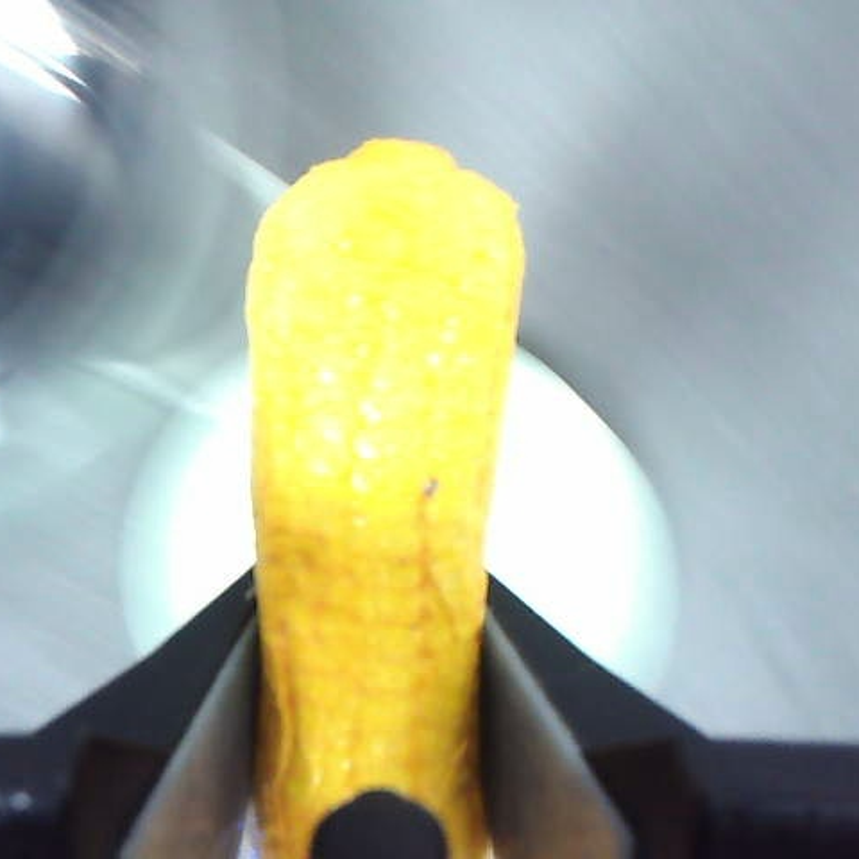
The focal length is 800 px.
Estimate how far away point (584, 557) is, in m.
0.348
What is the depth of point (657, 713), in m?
0.087
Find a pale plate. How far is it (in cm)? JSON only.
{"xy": [596, 519], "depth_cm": 34.5}
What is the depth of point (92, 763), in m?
0.068
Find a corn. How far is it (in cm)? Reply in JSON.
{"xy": [380, 464], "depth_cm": 9.4}
